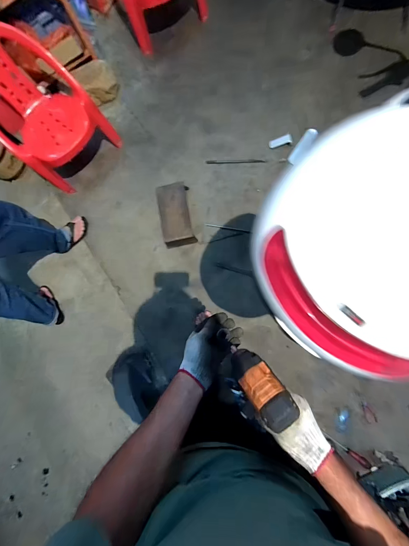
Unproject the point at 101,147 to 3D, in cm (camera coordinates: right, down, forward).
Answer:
(-61.7, -75.2, 146.3)

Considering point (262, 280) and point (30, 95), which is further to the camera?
point (30, 95)

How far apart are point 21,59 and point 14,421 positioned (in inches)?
89.31

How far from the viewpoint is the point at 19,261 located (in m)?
1.506

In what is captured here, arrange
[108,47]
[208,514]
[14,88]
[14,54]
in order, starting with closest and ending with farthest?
[208,514], [14,88], [14,54], [108,47]

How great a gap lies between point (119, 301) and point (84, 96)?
1064mm

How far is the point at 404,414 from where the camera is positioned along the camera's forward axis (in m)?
1.216

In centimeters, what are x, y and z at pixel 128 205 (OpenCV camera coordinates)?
(-41.1, -36.6, 132.6)

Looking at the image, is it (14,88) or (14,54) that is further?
(14,54)

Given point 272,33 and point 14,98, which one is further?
point 272,33

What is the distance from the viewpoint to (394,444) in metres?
1.206

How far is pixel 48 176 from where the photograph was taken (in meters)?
1.358

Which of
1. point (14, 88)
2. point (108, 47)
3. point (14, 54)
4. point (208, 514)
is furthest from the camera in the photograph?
point (108, 47)

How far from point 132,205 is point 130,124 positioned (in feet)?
2.017

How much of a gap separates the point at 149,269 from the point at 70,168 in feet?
2.434

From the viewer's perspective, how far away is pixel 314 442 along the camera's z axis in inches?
14.60

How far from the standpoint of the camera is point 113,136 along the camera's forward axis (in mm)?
1474

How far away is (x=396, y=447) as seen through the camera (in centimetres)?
120.7

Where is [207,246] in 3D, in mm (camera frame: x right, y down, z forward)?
(18, -151, 1385)

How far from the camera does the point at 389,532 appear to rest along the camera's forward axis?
1.010 feet

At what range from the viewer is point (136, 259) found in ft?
4.550

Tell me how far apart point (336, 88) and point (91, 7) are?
66.83 inches

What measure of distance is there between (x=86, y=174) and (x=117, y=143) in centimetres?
26.7
